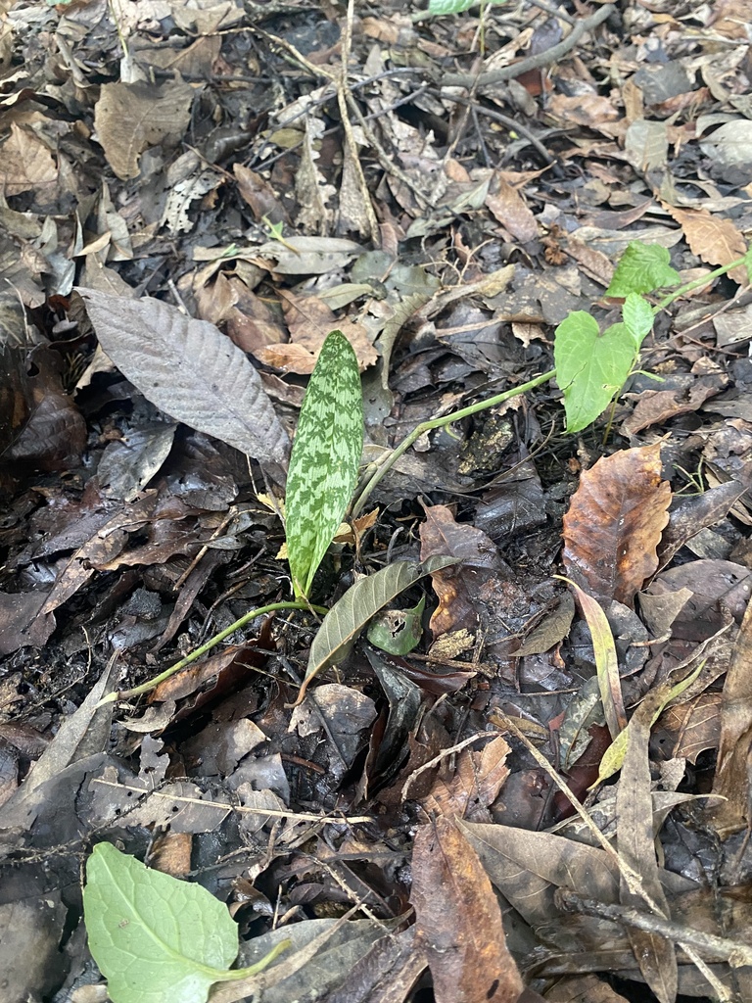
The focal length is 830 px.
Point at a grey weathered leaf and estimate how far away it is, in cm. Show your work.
Pixel: (189, 372)
Endpoints: (78, 288), (287, 449)
Size in the image = √((287 − 78)² + (449 − 288)²) = 264 px
Real size ≈ 13.8 cm
Distance = focal length × real size ÷ size in the image = 830 × 13.8 ÷ 264 = 43.4 cm
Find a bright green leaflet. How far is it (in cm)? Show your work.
Pixel: (324, 459)
Endpoints: (300, 596), (340, 331)
Size in the image = √((340 − 300)² + (596 − 331)²) = 268 px
Real size ≈ 11.7 cm
Distance = focal length × real size ÷ size in the image = 830 × 11.7 ÷ 268 = 36.2 cm
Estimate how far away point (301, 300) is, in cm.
55.0
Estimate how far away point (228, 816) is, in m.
0.335
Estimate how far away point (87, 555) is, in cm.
41.5
